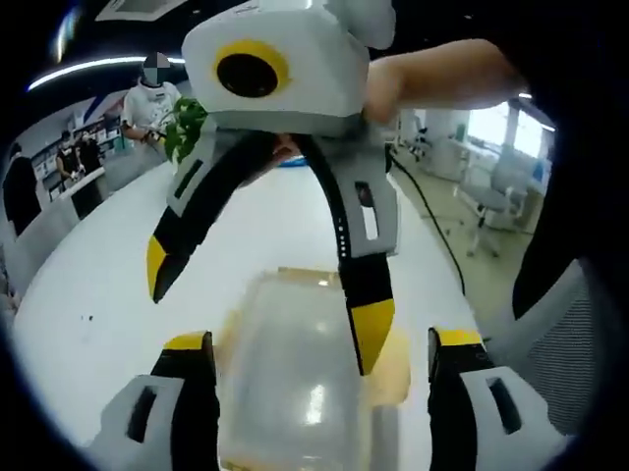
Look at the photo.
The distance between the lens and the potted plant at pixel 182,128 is 42.8cm.
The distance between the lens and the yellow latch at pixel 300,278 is 28.2cm.
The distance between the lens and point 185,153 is 48.7cm.
